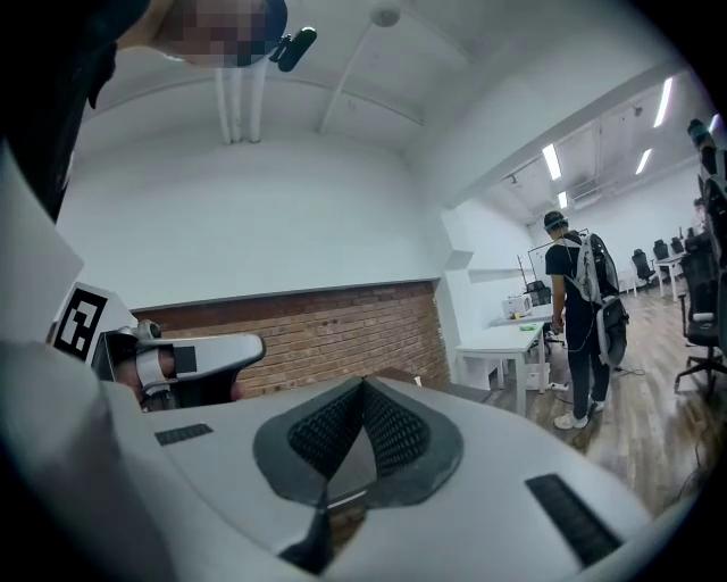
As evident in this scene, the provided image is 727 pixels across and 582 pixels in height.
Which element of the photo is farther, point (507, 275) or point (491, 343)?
point (507, 275)

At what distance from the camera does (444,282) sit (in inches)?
58.01

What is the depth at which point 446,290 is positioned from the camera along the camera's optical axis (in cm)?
146.2

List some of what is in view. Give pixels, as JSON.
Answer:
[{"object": "white ceiling", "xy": [340, 68]}]

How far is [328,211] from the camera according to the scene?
114.9 centimetres

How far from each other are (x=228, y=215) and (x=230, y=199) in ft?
0.43

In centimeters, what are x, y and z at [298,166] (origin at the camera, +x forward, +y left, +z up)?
(112.7, 51.6, 98.1)

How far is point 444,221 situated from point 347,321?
1228 mm

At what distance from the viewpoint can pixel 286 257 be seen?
37.67 inches

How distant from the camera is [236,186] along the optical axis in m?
0.90

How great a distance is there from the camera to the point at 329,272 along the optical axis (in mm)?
1054

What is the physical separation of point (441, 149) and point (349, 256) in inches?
57.79

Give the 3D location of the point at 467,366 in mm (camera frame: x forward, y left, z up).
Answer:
(1232, -859, -625)

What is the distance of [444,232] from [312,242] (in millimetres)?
1122

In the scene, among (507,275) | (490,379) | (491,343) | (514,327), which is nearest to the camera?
(491,343)

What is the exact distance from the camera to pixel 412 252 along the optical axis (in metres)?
1.41

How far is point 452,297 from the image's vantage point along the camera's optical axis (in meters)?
1.44
